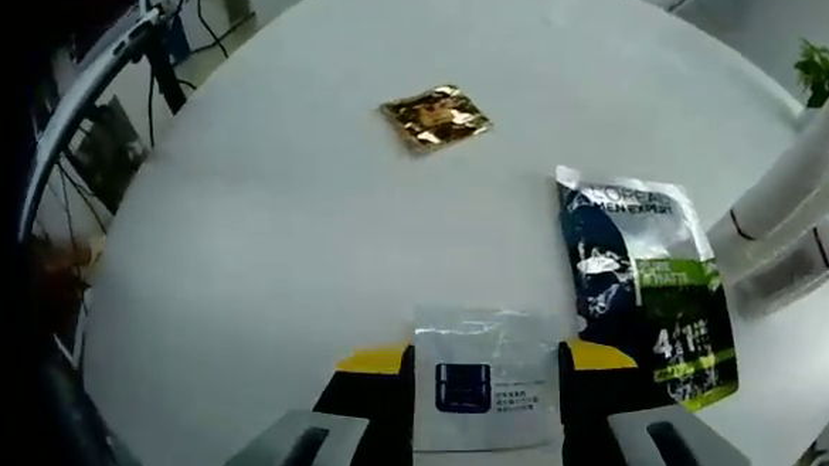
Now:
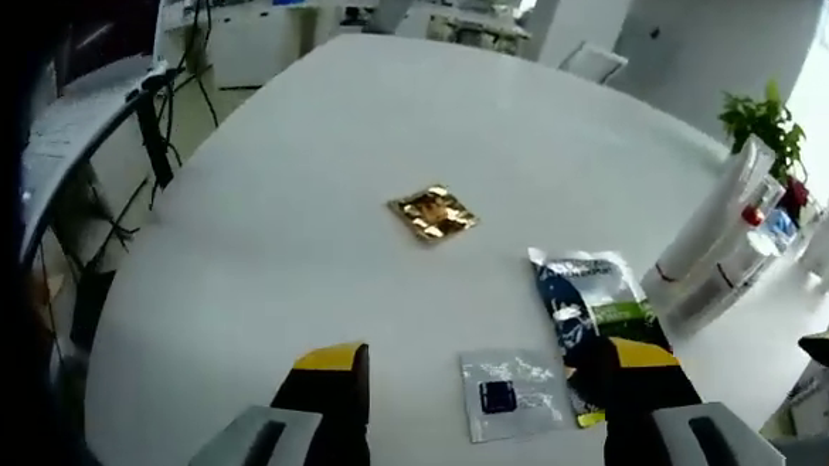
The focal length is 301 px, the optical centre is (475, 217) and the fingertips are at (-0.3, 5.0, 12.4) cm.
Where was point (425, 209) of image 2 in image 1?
[424, 111]
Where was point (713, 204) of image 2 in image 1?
[810, 145]
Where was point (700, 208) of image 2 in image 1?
[793, 149]
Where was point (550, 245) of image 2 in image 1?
[586, 168]
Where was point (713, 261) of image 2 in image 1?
[806, 222]
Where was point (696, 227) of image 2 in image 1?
[789, 169]
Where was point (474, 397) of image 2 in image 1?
[425, 379]
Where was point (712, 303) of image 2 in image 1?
[797, 282]
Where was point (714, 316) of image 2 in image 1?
[794, 299]
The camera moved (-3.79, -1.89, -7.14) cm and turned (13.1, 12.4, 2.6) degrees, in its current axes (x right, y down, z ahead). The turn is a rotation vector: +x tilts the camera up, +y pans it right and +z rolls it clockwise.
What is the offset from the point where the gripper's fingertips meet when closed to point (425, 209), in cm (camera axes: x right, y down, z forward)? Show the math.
Match in image 1: (424, 111)
Lens distortion: small
Without the rotation = (424, 111) rotated by (-13.1, -12.4, -2.6) degrees = (354, 184)
Disparity in x = 354 - 425 = -71 px
Pixels from centre = 354 - 475 = -121 px
Depth = (focal length · move right - pixels from centre · move ahead) / disparity = (301 · (-3.79) - (-121) · (-7.14)) / (-71) = (-1140.79 - 863.94) / (-71) = -2004.73 / (-71) = 28.2 cm
Right of the camera = (x - centre x) · depth / focal length = (425 - 475) · 28.2 / 301 = -4.7 cm
Down from the camera = (y - centre y) · depth / focal length = (209 - 217) · 28.2 / 301 = -0.7 cm
Offset = (right, down, depth) - fingertips = (-4.7, -0.7, 28.2) - (-0.3, 5.0, 12.4) = (-4.4, -5.7, 15.8) cm
If I closed now, would that point be between the fingertips? no
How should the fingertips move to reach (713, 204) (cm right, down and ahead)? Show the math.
Match in image 1: (810, 145)
Lens distortion: too large to triangulate
Depth by eye ≈ 18.8 cm
Right of the camera ≈ 19.3 cm
Down from the camera ≈ -1.1 cm
Offset = (right, down, depth) - fingertips = (19.3, -1.1, 18.8) - (-0.3, 5.0, 12.4) = (19.6, -6.1, 6.4) cm
If I closed now, would that point be between the fingertips? no
